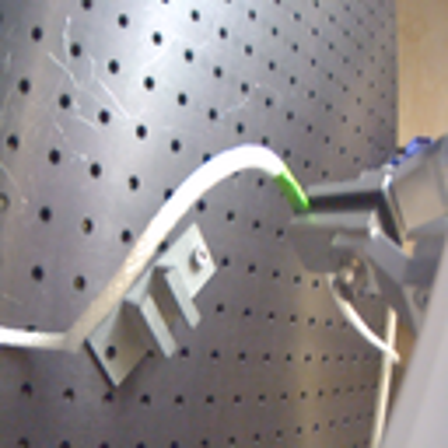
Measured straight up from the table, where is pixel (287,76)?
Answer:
0 in
